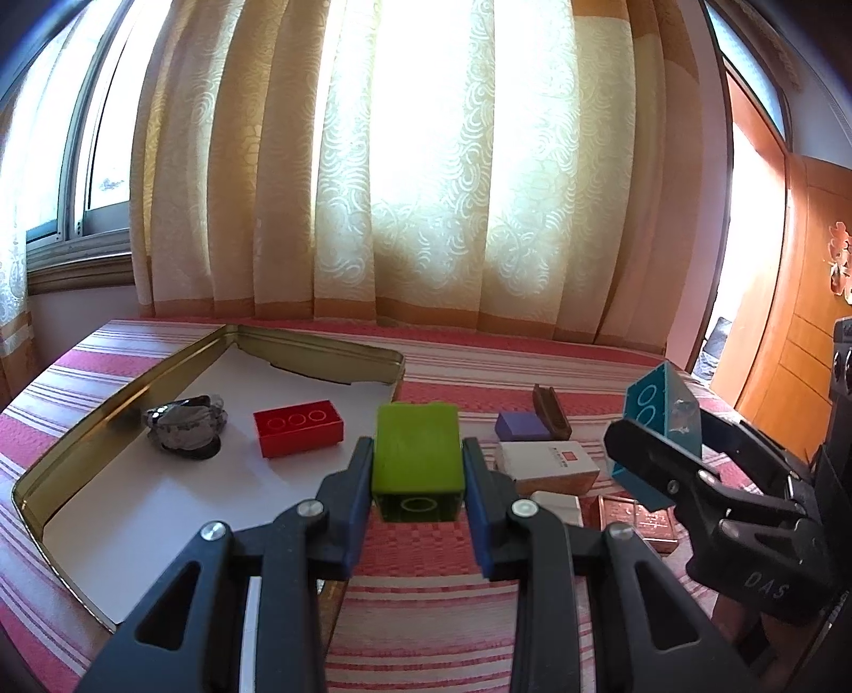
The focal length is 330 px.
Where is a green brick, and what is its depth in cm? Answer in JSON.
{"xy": [418, 475], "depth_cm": 10.4}
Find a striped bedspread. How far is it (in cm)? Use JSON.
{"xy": [421, 624], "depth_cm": 12.7}
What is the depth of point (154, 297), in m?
0.401
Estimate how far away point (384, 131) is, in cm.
37.2
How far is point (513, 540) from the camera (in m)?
0.071
